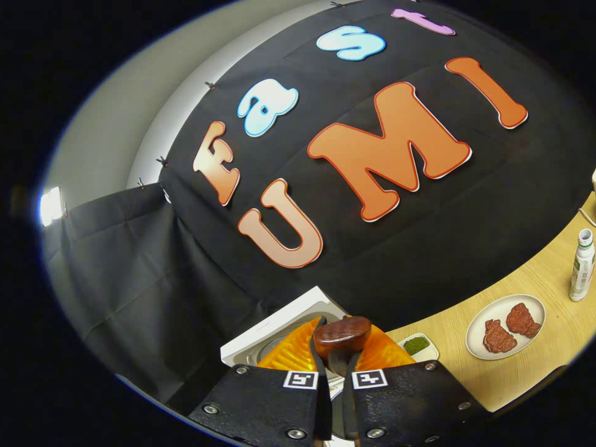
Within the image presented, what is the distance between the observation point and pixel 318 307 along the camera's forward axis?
0.741 feet

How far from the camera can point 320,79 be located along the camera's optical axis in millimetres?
422

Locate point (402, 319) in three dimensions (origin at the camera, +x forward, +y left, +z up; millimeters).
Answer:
(547, -350, -385)

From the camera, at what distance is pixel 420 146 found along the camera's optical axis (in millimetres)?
373

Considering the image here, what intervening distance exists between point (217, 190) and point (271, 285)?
0.465 metres

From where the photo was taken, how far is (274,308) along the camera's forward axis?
2.571 ft

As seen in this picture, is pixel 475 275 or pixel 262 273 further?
pixel 262 273

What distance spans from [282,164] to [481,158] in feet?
1.799

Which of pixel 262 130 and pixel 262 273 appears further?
pixel 262 273

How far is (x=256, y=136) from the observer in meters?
0.574

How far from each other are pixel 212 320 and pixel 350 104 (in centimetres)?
111.8

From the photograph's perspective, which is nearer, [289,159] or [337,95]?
[337,95]

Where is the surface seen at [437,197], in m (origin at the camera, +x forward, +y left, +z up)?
(0.394, -0.335, 0.077)

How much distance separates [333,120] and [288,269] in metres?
0.552

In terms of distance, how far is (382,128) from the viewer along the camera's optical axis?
1.321 ft

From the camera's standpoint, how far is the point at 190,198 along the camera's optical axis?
0.817 meters

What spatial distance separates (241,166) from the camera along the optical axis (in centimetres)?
63.5
